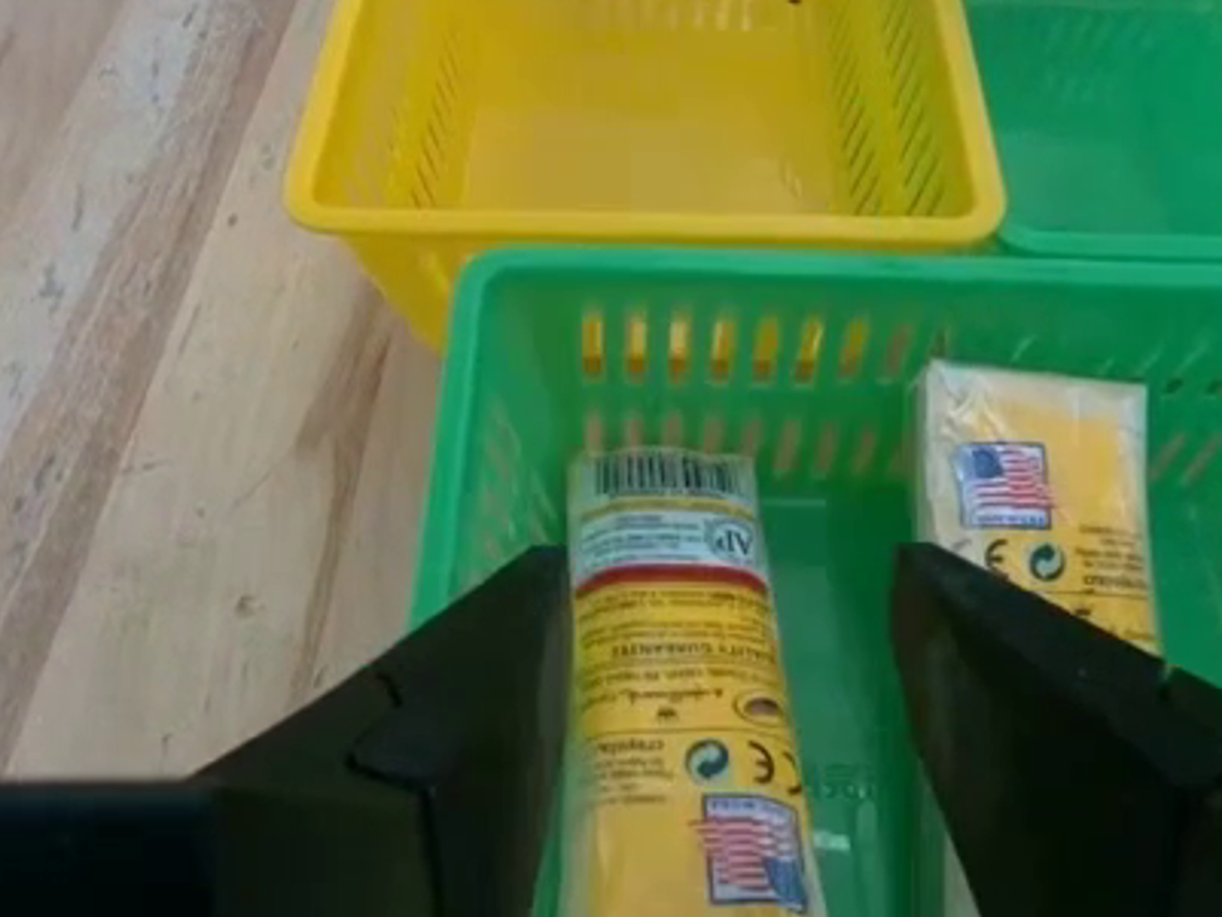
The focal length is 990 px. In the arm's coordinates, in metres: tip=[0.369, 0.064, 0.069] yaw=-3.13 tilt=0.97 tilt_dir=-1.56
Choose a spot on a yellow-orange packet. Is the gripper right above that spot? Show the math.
Yellow-orange packet: at (687, 830)
Spot straight below the gripper: (702, 691)
Offset right in the image ~ -0.003 m
Offset up in the image ~ -0.019 m
Image right, in the arm's axes = (cos(yaw), sin(yaw)) = (cos(-3.13), sin(-3.13)) = (-1.000, -0.012)
Image up, in the arm's axes = (-sin(yaw), cos(yaw)) = (0.012, -1.000)
Move = offset right * image right + offset up * image up = -0.003 * (-1.000, -0.012) + (-0.019) * (0.012, -1.000) = (0.003, 0.019) m
Target = tip + move = (0.369, 0.064) + (0.003, 0.019) = (0.372, 0.083) m
Length of the move = sqrt(0.003**2 + 0.019**2) = 0.019 m
Lined up (within 0.02 m)? 0.019 < 0.02, so yes
